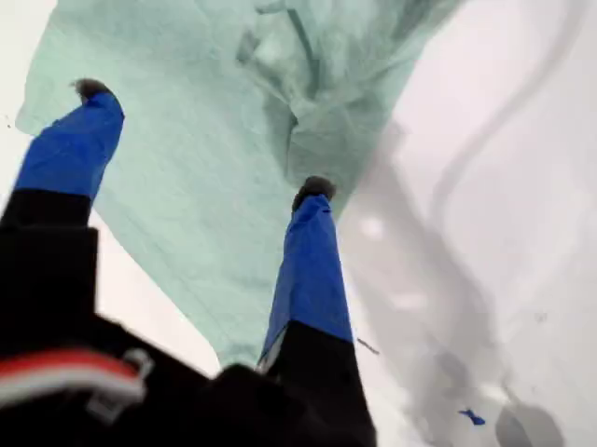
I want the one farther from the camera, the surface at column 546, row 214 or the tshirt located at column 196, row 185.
The tshirt located at column 196, row 185.
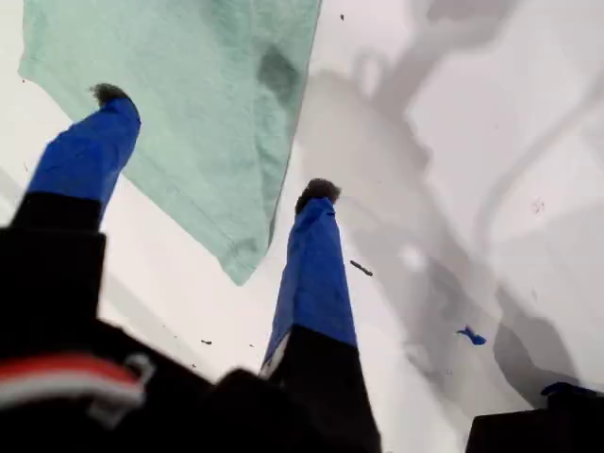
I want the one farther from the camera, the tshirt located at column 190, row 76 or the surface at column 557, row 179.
The tshirt located at column 190, row 76.
